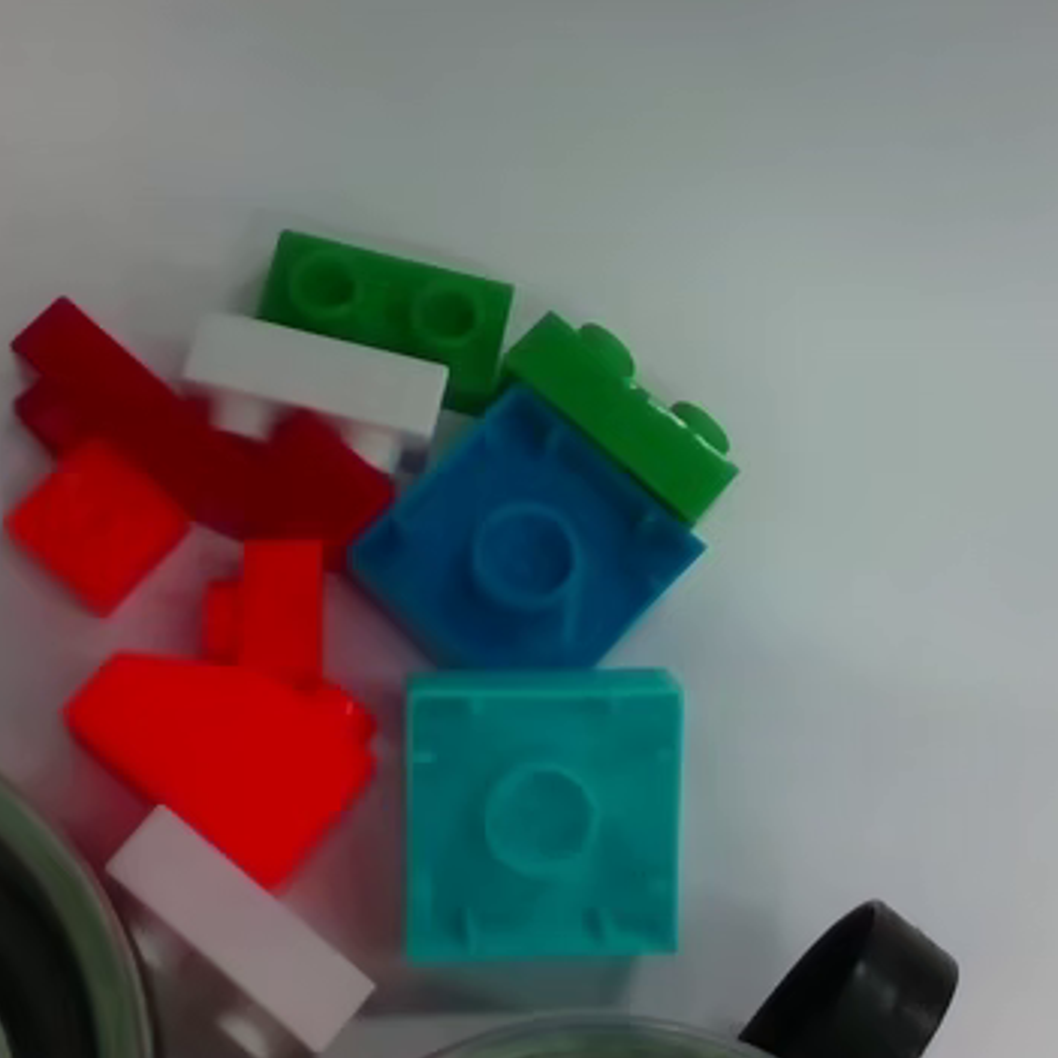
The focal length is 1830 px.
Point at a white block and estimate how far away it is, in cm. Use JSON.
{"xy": [227, 920], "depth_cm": 20.4}
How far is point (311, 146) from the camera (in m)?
0.25
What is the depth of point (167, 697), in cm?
21.1
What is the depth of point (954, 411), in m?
0.25
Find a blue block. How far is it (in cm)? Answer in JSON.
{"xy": [522, 559], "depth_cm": 22.6}
